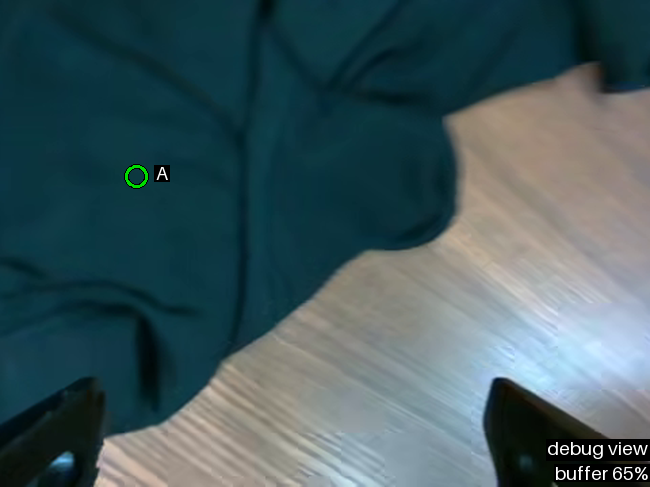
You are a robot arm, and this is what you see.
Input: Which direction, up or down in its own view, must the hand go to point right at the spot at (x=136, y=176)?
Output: Up
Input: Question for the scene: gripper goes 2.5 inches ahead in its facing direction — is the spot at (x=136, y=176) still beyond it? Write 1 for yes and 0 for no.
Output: 1
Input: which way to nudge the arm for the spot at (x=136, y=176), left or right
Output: Left
